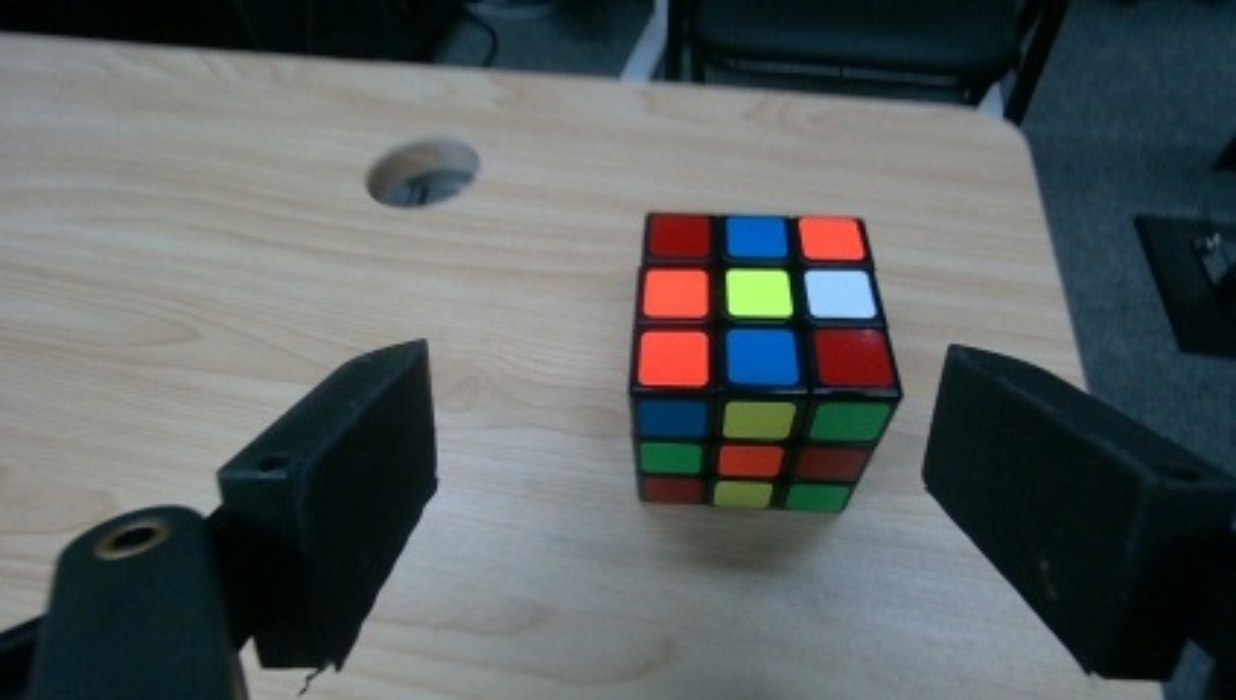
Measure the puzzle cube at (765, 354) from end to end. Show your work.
True size ≈ 7.5 cm
Opposite edges: (762, 504), (768, 215)
Size in pixels = √((768 - 762)² + (504 - 215)²) = 289 px
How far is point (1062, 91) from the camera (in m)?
1.351
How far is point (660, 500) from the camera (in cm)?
17.2
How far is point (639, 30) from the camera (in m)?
1.658
